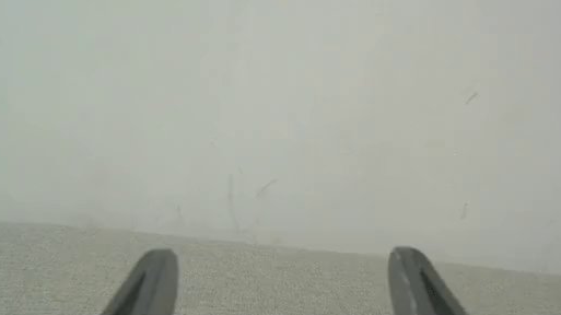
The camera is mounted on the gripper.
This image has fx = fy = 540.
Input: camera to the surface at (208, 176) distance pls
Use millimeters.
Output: 585 millimeters
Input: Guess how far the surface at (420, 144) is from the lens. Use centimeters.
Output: 56.9 centimeters
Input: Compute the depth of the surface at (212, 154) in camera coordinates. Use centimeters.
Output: 57.6 centimeters
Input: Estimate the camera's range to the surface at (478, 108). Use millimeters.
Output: 553 millimeters
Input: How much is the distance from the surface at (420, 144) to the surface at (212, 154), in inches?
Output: 8.7 inches
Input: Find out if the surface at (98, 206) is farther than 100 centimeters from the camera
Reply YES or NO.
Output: NO
